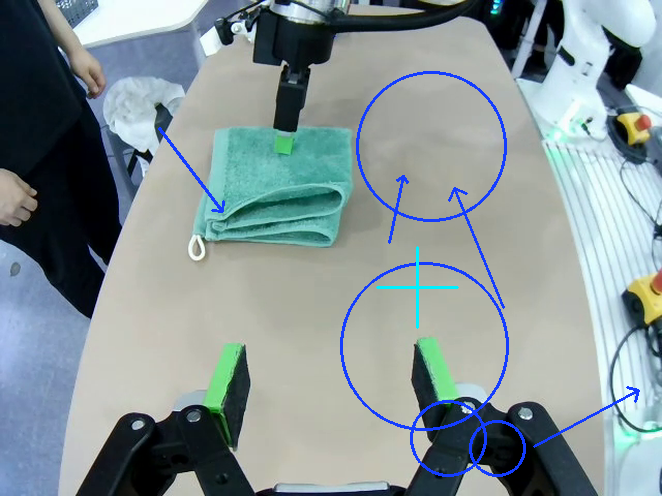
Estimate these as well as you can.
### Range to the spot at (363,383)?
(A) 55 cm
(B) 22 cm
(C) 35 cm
(C)

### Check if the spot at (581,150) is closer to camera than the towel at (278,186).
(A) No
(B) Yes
(A)

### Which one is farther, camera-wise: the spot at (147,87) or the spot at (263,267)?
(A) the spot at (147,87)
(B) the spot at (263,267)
(A)

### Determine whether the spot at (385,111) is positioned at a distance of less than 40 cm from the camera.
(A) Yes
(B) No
(B)

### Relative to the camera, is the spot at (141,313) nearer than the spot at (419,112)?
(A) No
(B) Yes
(B)

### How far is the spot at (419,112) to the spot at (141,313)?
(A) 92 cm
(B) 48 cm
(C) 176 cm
(B)

